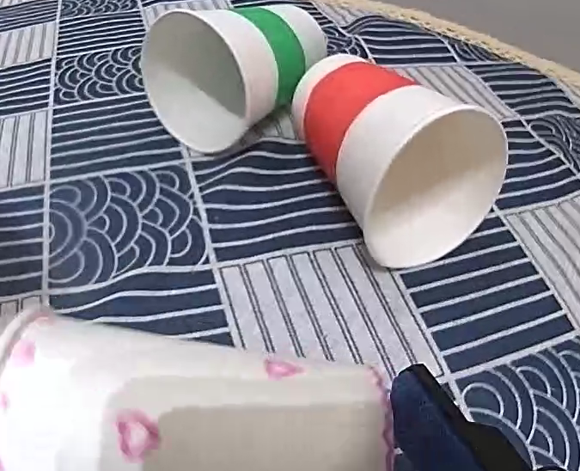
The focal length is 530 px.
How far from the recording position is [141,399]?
103mm

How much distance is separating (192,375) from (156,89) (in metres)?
0.209

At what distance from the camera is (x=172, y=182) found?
0.256m

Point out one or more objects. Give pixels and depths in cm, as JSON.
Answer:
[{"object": "blue patterned tablecloth", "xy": [87, 211], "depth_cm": 23.8}]

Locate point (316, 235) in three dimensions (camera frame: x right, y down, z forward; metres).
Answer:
(0.012, 0.000, 0.238)

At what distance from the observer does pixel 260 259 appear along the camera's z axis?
22.7 centimetres

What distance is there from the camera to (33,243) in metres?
0.221

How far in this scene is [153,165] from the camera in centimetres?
26.5

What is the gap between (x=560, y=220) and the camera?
0.852ft

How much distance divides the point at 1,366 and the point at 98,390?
0.022m

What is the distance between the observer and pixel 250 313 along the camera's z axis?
0.206m

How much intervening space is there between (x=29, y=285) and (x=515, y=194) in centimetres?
24.8

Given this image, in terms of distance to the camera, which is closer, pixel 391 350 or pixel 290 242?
pixel 391 350

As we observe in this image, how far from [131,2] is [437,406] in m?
0.439

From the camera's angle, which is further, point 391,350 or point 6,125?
point 6,125

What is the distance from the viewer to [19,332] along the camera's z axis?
4.17 inches

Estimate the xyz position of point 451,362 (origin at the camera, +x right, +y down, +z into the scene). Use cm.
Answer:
(6.5, 4.9, 19.8)

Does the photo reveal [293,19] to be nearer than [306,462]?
No
